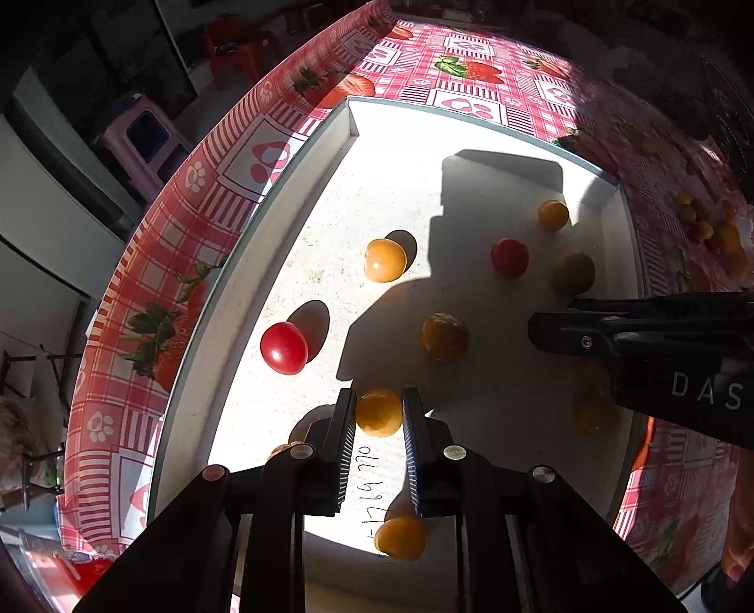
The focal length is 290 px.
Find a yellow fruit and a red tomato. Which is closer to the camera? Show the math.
Yellow fruit: pixel (399, 537), depth ≈ 9.4 cm
Red tomato: pixel (283, 348), depth ≈ 11.9 cm
Depths: 9.4 < 11.9
Closer to the camera: yellow fruit
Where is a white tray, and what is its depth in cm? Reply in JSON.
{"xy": [459, 181], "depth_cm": 16.7}
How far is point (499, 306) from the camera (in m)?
0.140
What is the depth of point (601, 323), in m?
0.083
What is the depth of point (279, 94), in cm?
16.7
